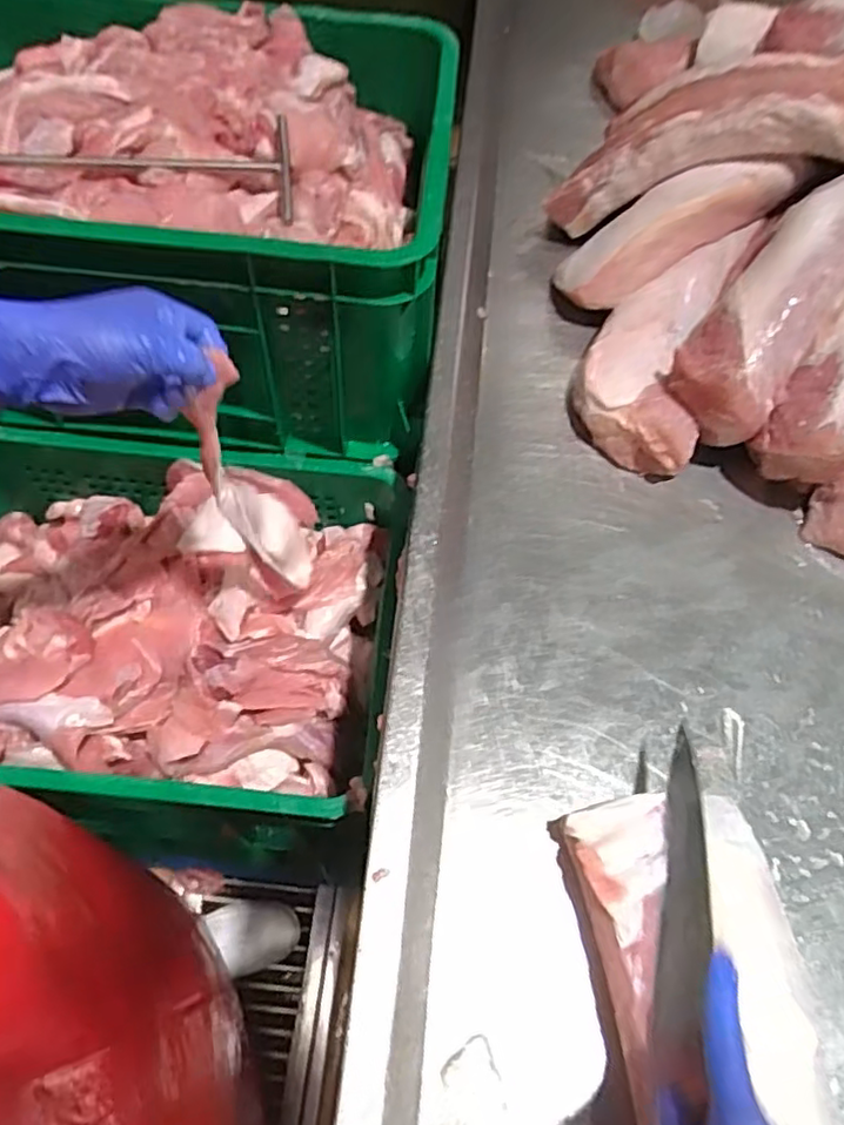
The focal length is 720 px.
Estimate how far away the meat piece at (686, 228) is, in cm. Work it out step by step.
Edges: (572, 303), (801, 163)
Real size: about 28.0 cm
Apparent size = sqrt((801 - 572)^2 + (303 - 163)^2) = 268 px
Depth = focal length * real size / apparent size = 720 * 28.0 / 268 = 75.2 cm
